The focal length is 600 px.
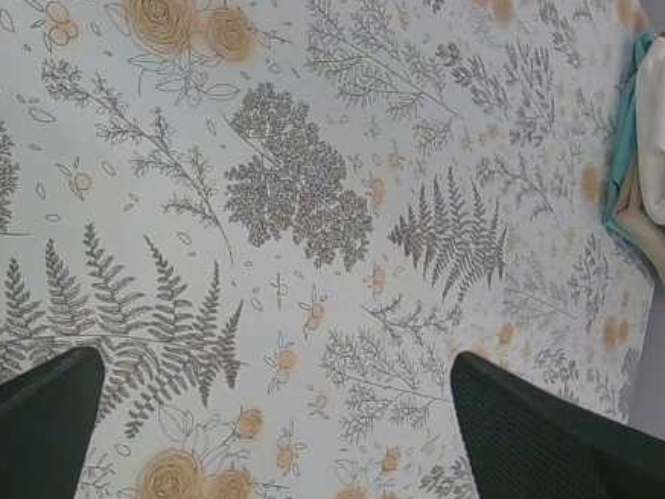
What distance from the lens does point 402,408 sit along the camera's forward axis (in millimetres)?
432

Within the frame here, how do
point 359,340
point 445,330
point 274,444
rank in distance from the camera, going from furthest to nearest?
point 445,330
point 359,340
point 274,444

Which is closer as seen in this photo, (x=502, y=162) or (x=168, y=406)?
(x=168, y=406)

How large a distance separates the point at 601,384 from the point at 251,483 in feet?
1.645

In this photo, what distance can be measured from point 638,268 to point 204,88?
63.4 cm

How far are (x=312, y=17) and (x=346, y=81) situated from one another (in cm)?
4.3

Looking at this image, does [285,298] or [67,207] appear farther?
[285,298]

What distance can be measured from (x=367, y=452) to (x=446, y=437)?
9.6cm

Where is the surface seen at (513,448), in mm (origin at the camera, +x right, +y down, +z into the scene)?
(33, 37, 111)

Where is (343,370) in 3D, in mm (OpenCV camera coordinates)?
(7, 79, 385)

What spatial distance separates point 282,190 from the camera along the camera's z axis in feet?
1.131

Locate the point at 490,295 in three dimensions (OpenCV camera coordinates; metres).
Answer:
(0.132, 0.039, 0.512)

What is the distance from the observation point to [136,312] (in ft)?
0.918

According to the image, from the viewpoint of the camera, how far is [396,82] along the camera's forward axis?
41.6cm

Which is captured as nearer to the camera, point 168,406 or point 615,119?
point 168,406

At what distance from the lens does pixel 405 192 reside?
42.6 centimetres

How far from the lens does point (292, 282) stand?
352 mm

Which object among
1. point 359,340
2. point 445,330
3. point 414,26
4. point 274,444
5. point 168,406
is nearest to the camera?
point 168,406

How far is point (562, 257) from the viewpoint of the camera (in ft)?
1.981

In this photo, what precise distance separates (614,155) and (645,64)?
3.75 inches

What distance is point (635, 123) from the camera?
67.4cm

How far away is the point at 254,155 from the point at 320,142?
0.051 metres

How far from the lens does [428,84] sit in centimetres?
44.1
